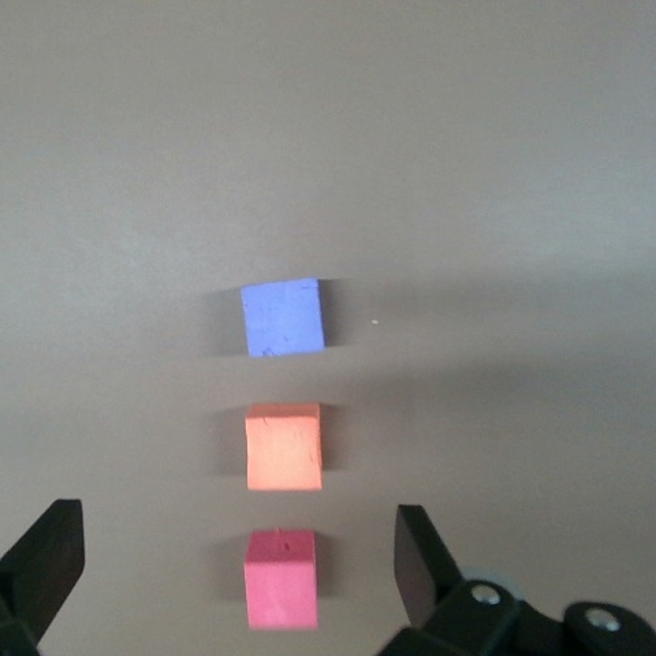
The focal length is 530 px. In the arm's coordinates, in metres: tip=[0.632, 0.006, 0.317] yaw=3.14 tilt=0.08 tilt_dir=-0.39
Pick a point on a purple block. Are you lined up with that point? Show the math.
Purple block: at (283, 310)
Where the gripper would land: (288, 379)
Gap right in the picture ~ 0.000 m
Gap up in the picture ~ 0.065 m
Picture right, in the arm's axes = (cos(yaw), sin(yaw)) = (cos(3.14), sin(3.14)) = (-1.000, 0.002)
Picture up, in the arm's axes = (-sin(yaw), cos(yaw)) = (-0.002, -1.000)
Move = gap right * picture right + gap up * picture up = 0.000 * (-1.000, 0.002) + 0.065 * (-0.002, -1.000) = (0.000, -0.065) m
New position = tip + move = (0.632, 0.006) + (0.000, -0.065) = (0.632, -0.059) m
Length of the move = sqrt(0.000**2 + (-0.065)**2) = 0.065 m
Lined up (within 0.02 m)? 0.065 >= 0.02, so no
